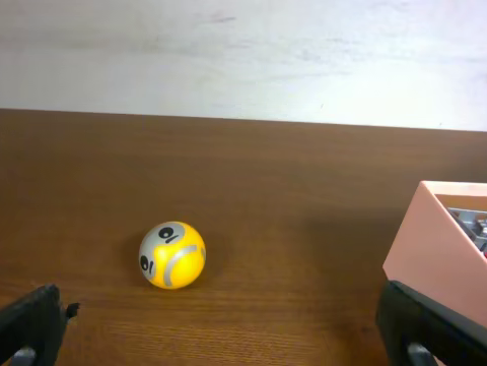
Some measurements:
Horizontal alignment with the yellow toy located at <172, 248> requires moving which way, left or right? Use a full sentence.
With respect to the fingers, the yellow toy located at <172, 248> is located on the left.
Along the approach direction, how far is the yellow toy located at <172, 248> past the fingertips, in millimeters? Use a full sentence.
The approach-axis offset between the TCP and the yellow toy located at <172, 248> is 152 millimeters.
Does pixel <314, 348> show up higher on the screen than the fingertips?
No.
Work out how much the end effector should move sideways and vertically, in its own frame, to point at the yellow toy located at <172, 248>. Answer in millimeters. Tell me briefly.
You'd move 43 millimeters to the left and 97 millimeters down.
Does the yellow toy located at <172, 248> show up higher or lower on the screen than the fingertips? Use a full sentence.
In the camera image, the yellow toy located at <172, 248> appears higher than the fingertips.
